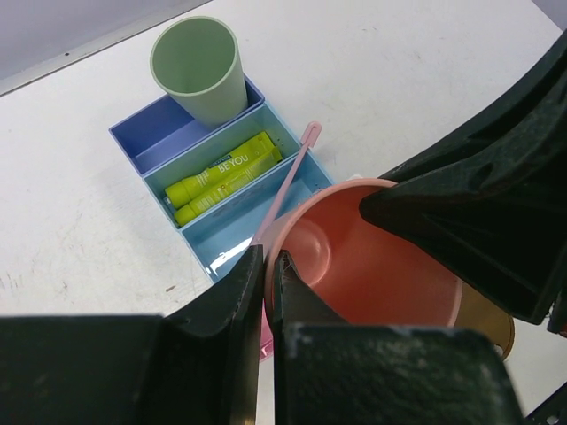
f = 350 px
Question: L/R offset to the pink toothbrush from the tips? (in centimeters)
Answer: 1.2 centimetres right

Question: If you want to line up with the mint-green cup, is it a left or a right move?
Answer: Left

Question: If we only count the gripper's forward direction, how far is the blue bin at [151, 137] from the fingertips? (in centimeters)
Answer: 27.5 centimetres

Question: If we only count the gripper's forward direction, how far is the pink toothbrush from the fingertips? (in centimeters)
Answer: 20.2 centimetres

Question: right shift needed to reach the blue bin?
Answer: No

